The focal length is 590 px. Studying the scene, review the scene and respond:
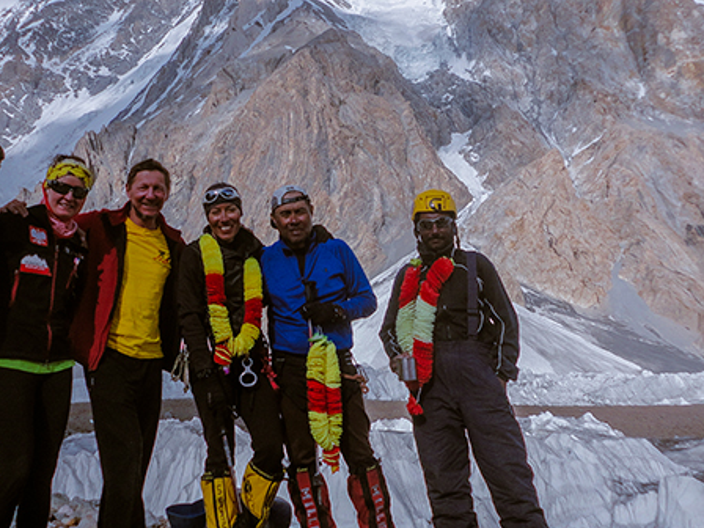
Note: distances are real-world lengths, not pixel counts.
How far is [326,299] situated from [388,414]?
1450 cm

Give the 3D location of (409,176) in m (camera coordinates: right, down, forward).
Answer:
(4.05, -6.40, 42.66)

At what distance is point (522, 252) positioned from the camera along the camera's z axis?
34.4 meters

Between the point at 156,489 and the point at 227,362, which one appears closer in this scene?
the point at 227,362

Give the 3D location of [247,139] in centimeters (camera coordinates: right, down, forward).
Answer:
(-766, -912, 4157)

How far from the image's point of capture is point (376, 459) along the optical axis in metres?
4.07

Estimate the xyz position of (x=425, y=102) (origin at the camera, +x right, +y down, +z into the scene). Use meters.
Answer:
(6.43, -14.51, 52.28)

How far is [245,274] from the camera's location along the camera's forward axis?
3.81m

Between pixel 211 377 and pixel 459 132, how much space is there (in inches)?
1980

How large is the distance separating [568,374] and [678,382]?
379 centimetres

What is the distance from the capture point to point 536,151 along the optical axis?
4760 cm

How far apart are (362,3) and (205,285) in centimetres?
7184

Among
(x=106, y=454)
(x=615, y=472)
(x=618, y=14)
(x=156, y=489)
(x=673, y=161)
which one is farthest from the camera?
(x=618, y=14)

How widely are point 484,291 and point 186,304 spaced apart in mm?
1974

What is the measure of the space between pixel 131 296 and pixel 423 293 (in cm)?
191

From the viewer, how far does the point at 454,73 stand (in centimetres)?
5652

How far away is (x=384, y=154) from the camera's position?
4259 cm

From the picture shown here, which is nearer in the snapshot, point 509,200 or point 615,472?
point 615,472

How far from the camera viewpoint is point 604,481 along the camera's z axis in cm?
901

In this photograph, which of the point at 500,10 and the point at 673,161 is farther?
the point at 500,10

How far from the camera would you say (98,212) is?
11.8 feet

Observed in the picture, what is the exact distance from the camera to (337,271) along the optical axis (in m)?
3.95

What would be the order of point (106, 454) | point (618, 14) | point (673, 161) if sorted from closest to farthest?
1. point (106, 454)
2. point (673, 161)
3. point (618, 14)
